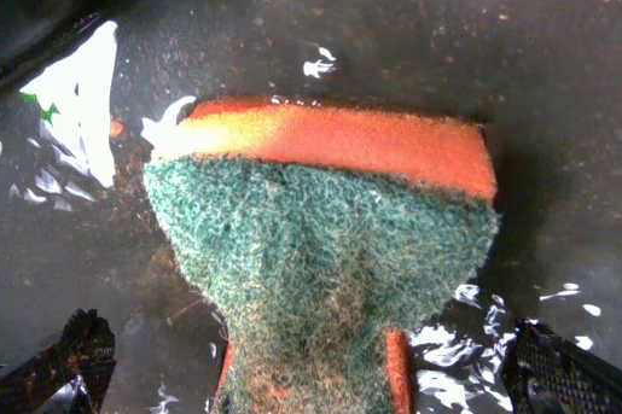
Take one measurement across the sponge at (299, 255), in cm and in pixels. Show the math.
Physical size ≈ 5.6 cm
Opposite edges: (176, 255), (484, 255)
Apparent size = 484 - 176 = 308 px
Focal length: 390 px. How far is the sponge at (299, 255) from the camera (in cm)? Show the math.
Distance = focal length * physical size / apparent size = 390 * 5.6 / 308 = 7.1 cm
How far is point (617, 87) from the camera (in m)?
0.072
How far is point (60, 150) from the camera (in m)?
0.096
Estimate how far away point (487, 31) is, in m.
0.072
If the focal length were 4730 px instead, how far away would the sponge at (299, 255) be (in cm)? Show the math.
Distance = focal length * physical size / apparent size = 4730 * 5.6 / 308 = 86.0 cm
